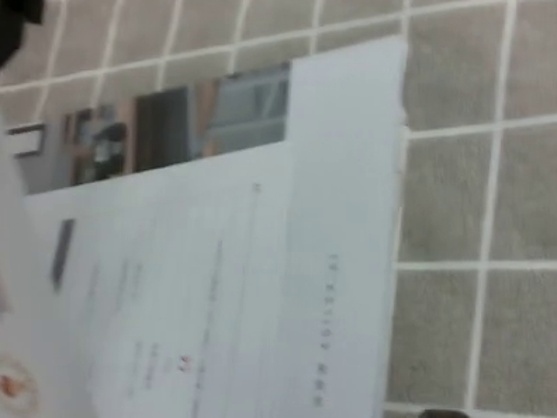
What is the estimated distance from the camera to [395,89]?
318mm

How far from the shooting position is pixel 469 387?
26.9 centimetres

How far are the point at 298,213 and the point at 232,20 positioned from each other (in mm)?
121

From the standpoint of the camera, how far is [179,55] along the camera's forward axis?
402 millimetres

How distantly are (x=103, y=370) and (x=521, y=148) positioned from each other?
0.590 feet

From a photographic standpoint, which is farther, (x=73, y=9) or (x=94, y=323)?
(x=73, y=9)

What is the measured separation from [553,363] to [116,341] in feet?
0.550

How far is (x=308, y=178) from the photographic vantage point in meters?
0.318

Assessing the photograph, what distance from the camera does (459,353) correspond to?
274 millimetres

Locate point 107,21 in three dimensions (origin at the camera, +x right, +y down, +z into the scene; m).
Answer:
(-0.088, -0.096, 0.443)

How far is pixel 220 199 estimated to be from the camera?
0.337m

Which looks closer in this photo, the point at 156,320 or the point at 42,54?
the point at 156,320

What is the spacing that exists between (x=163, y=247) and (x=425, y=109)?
4.60 inches

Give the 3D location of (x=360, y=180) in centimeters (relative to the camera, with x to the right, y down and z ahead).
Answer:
(3.0, -1.0, 30.7)

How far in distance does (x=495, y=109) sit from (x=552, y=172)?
0.109 ft

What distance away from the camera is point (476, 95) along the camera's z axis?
0.305m

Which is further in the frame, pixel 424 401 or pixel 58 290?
pixel 58 290

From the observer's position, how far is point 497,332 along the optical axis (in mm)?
270

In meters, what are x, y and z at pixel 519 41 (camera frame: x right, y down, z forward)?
(0.085, -0.059, 0.303)

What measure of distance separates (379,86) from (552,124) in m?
0.068

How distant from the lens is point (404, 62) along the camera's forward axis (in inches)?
12.81
